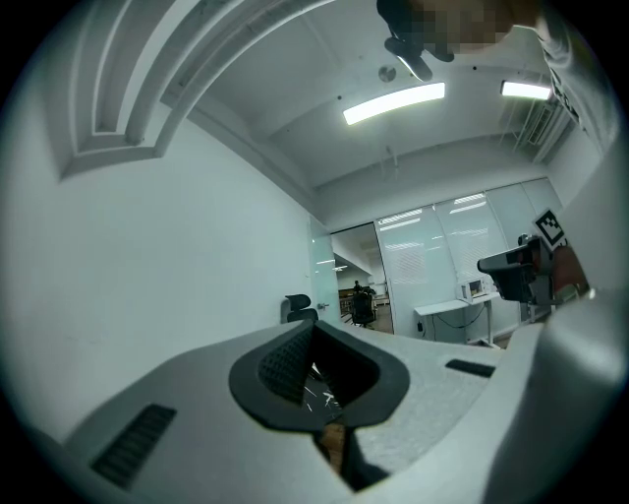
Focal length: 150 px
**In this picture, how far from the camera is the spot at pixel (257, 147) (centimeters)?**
I'd estimate 172.7 centimeters.

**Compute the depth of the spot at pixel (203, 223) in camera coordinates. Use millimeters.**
Looks like 877 millimeters.

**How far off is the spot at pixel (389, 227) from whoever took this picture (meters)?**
2.432 meters, roughly.

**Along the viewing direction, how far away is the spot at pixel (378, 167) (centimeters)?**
Somewhere near 269.6 centimeters.

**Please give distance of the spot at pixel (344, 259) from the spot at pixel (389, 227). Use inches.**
It comes to 65.8 inches.

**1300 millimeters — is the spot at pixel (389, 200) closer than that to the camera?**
No

